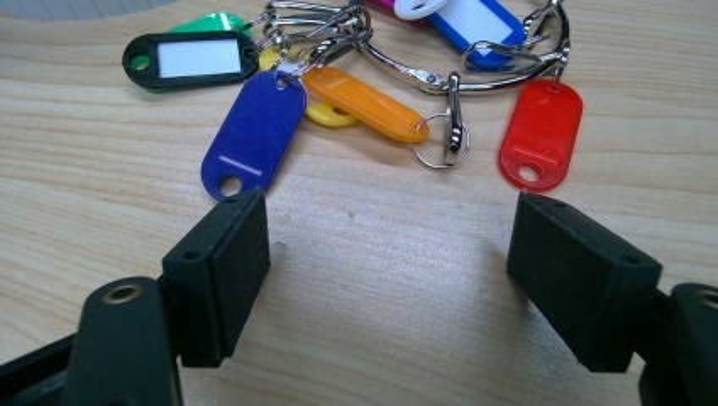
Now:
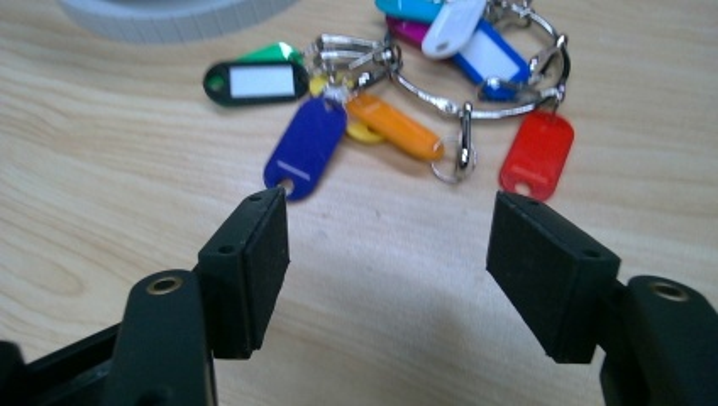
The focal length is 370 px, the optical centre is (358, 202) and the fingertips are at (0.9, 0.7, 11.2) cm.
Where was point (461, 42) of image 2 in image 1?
[440, 0]
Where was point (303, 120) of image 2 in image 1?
[252, 104]
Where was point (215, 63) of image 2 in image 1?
[139, 38]
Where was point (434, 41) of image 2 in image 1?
[408, 0]
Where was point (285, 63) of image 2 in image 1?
[228, 35]
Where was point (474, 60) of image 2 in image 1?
[458, 22]
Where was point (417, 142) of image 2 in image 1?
[395, 124]
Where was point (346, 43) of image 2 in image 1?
[303, 10]
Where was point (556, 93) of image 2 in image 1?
[557, 59]
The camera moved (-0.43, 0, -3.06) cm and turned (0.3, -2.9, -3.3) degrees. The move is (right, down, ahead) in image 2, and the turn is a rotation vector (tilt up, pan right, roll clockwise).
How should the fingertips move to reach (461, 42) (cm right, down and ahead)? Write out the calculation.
Match in image 1: (440, 0)
Lens distortion: small
With the camera's turn undone = (440, 0) rotated by (-0.3, 2.9, 3.3) degrees = (471, 5)
Disparity in y = 5 − 42 = -37 px
Pixels from centre = 5 − 202 = -197 px
Depth = (focal length × move down − pixels from centre × move ahead) / disparity = (370 × 0 − (-197) × (-3.06)) / (-37) = (0 − 602.82) / (-37) = -602.82 / (-37) = 16.3 cm
Right of the camera = (x − centre x) × depth / focal length = (461 − 358) × 16.3 / 370 = 4.5 cm
Down from the camera = (y − centre y) × depth / focal length = (42 − 202) × 16.3 / 370 = -7.0 cm
From the fingertips = (right, down, depth) − fingertips = (4.5, -7.0, 16.3) − (0.9, 0.7, 11.2) = (3.6, -7.7, 5.1) cm
Between the fingers? no
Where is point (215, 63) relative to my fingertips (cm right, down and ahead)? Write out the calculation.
Match in image 1: (139, 38)
Lens distortion: small
With the camera's turn undone = (139, 38) rotated by (-0.3, 2.9, 3.3) degrees = (173, 33)
Disparity in x = 173 − 215 = -42 px
Pixels from centre = 173 − 358 = -185 px
Depth = (focal length × move right − pixels from centre × move ahead) / disparity = (370 × (-0.43) − (-185) × (-3.06)) / (-42) = (-159.1 − 566.1) / (-42) = -725.2 / (-42) = 17.3 cm
Right of the camera = (x − centre x) × depth / focal length = (215 − 358) × 17.3 / 370 = -6.7 cm
Down from the camera = (y − centre y) × depth / focal length = (63 − 202) × 17.3 / 370 = -6.5 cm
From the fingertips = (right, down, depth) − fingertips = (-6.7, -6.5, 17.3) − (0.9, 0.7, 11.2) = (-7.6, -7.2, 6.1) cm
Between the fingers? no
